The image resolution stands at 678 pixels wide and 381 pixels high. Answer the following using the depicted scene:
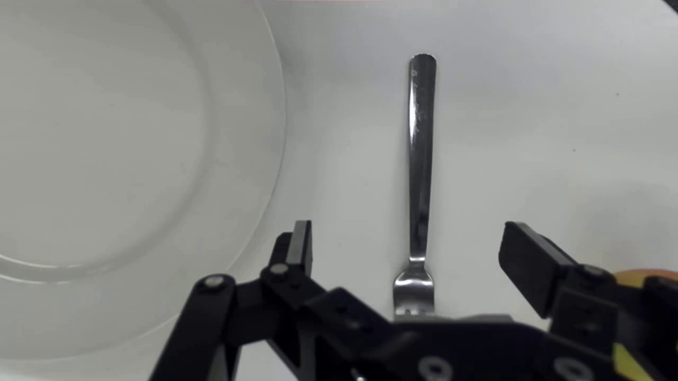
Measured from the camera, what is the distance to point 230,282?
0.357 feet

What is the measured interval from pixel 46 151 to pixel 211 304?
0.579ft

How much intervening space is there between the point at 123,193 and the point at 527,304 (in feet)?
0.82

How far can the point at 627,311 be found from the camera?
4.03 inches

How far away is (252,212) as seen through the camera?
199 millimetres

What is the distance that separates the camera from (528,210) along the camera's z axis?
0.23 m

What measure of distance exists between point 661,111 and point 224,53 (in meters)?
0.27

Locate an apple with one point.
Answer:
[642,277]

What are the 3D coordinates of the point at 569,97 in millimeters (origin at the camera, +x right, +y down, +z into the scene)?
(146, -57, 225)

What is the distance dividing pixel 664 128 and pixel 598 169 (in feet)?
0.16

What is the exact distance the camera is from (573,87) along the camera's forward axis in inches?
8.84

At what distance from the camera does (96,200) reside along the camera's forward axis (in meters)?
0.21

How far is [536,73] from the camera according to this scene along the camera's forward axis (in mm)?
223

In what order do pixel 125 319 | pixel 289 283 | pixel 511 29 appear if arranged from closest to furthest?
pixel 289 283 → pixel 125 319 → pixel 511 29

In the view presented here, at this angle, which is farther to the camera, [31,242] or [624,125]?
[624,125]

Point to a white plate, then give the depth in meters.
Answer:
[106,158], 0.206 meters

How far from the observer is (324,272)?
0.22m

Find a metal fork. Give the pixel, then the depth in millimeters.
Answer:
(421, 158), 219 millimeters

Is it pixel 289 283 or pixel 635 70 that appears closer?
pixel 289 283

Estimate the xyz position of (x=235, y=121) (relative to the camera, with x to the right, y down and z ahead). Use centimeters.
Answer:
(-5.5, -3.8, 20.2)
